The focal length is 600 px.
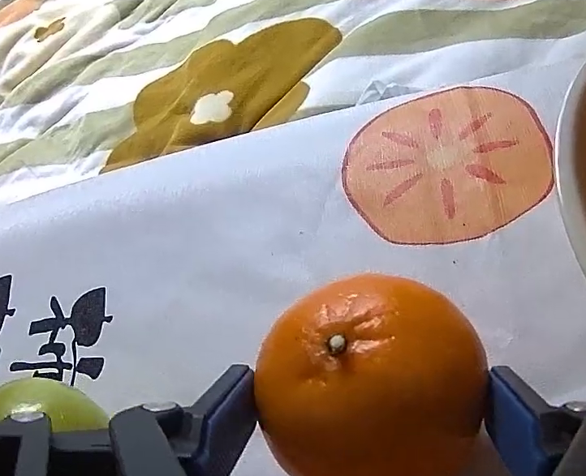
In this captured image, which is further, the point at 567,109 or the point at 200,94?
the point at 200,94

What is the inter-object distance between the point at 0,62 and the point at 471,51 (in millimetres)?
781

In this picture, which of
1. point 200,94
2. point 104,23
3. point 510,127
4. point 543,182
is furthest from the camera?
point 104,23

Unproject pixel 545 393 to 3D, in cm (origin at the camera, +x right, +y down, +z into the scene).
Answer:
(7.2, 4.5, 15.9)

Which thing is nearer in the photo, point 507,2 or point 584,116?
point 584,116

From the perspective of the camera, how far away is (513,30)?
54.5 cm

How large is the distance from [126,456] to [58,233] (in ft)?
0.738

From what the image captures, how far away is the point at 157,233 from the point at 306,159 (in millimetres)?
72

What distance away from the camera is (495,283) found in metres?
0.187

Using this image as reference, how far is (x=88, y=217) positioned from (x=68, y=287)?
0.040 metres

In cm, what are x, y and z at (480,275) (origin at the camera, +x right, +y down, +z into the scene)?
(6.1, 1.2, 19.1)

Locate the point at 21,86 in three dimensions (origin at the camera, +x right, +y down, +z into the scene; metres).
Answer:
(-0.426, -0.231, 0.853)

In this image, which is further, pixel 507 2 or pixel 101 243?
pixel 507 2

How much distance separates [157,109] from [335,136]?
473 millimetres

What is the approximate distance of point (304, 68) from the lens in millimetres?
614

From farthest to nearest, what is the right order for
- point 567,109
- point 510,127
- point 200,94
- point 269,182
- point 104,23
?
point 104,23 → point 200,94 → point 269,182 → point 510,127 → point 567,109

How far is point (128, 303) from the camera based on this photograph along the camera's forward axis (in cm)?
24.0

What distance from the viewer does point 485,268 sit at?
19.2 cm

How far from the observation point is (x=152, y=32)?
82.1cm

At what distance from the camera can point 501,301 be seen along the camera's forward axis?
7.18 inches

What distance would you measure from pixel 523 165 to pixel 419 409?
0.424ft

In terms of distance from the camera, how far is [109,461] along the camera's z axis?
89 millimetres

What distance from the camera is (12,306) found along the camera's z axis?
26.5 cm
